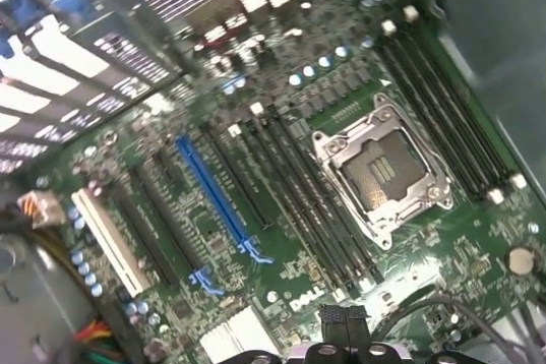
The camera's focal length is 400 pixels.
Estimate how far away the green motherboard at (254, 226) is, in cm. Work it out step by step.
Real span ≈ 30.5 cm
Edge pixels: (124, 303), (473, 98)
Span in pixels = √((473 − 124)² + (303 − 98)²) = 405 px
Depth = focal length × real span / span in pixels = 400 × 30.5 / 405 = 30.1 cm
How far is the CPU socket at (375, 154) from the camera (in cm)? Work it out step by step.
Real span ≈ 8.3 cm
Edge pixels: (354, 122), (414, 215)
Span in pixels = √((414 − 354)² + (215 − 122)²) = 111 px
Depth = focal length × real span / span in pixels = 400 × 8.3 / 111 = 29.9 cm
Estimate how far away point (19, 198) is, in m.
0.275
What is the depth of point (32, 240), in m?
0.276
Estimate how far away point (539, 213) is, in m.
0.307
